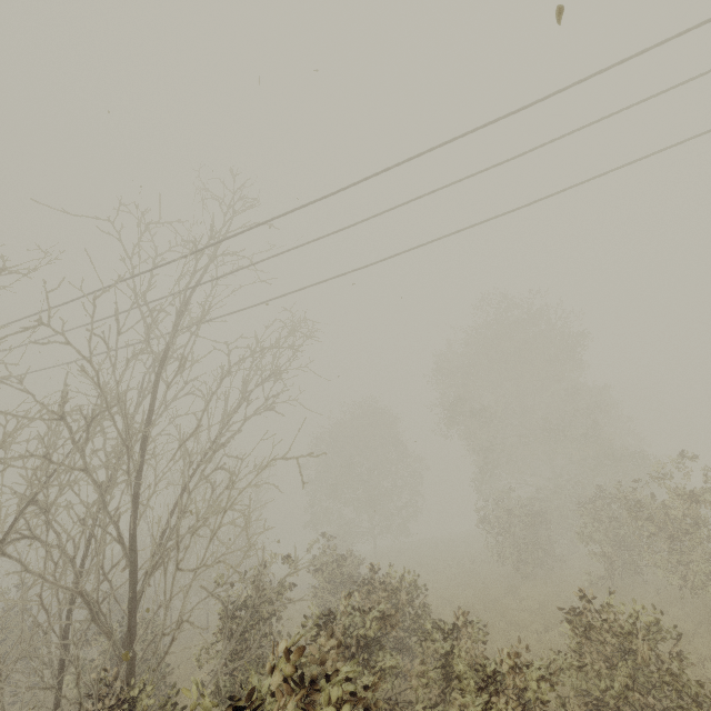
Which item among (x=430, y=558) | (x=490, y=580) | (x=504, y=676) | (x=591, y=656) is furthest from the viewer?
(x=430, y=558)

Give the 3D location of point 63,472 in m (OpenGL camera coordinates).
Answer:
(-6.83, -2.74, -8.32)

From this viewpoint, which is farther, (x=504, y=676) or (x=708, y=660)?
(x=708, y=660)

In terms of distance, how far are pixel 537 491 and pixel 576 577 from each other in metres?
6.79

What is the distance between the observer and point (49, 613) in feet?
21.8

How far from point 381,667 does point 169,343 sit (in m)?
8.61

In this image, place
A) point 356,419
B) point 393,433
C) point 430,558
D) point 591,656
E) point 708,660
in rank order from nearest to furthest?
point 591,656, point 708,660, point 430,558, point 393,433, point 356,419

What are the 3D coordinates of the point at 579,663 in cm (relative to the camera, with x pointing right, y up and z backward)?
(353, -486, -561)

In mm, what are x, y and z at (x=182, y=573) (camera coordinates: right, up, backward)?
(-8086, -10218, -16641)

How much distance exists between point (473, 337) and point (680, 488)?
1975 cm

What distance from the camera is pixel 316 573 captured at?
13.5 m

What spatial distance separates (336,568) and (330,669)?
393 inches

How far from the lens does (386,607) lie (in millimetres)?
6652

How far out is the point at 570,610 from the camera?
6.34 metres

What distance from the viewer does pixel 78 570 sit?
292 inches

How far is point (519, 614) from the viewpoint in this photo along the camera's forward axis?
11500mm

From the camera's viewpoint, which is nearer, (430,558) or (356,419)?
(430,558)

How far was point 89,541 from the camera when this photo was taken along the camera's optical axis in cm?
768

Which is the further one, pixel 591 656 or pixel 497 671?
pixel 591 656

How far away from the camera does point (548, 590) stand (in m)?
14.3
